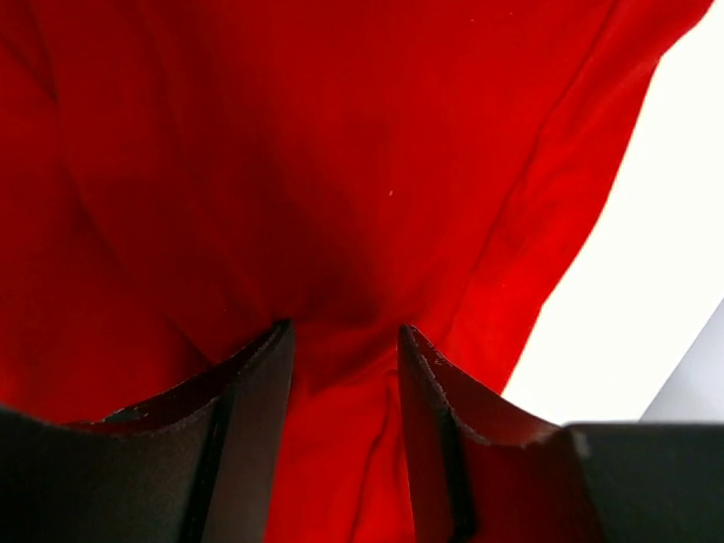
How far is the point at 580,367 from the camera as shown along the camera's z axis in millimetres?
349

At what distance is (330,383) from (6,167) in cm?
11.8

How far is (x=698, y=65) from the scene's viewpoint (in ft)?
0.719

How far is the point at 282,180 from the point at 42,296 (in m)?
0.063

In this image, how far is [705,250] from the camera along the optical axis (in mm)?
379

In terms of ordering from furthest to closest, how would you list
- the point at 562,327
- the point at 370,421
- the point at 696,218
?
the point at 696,218 → the point at 562,327 → the point at 370,421

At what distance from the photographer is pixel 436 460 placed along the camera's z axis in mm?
71

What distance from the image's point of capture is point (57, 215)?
10.0 centimetres

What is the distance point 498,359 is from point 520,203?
88 millimetres

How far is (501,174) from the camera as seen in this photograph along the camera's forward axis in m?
0.170

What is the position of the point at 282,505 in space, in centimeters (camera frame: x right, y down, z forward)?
(-3.5, 10.5, 20.3)

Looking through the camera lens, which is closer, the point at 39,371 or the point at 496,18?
the point at 39,371

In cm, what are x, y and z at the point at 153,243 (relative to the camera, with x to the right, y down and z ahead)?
(-5.1, -0.7, 11.3)

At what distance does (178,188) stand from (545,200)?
147 millimetres

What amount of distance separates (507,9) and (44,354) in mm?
157

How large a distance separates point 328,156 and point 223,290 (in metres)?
0.047

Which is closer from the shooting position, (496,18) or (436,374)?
(436,374)

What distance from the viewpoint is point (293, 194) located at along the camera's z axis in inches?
4.92

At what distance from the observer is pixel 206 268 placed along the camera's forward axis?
123mm

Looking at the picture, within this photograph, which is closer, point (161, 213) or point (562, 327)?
point (161, 213)

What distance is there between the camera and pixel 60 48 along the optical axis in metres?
0.088

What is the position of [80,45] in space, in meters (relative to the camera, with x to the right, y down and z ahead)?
(-0.055, -0.044, 0.089)

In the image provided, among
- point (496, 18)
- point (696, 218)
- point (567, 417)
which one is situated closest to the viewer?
point (496, 18)
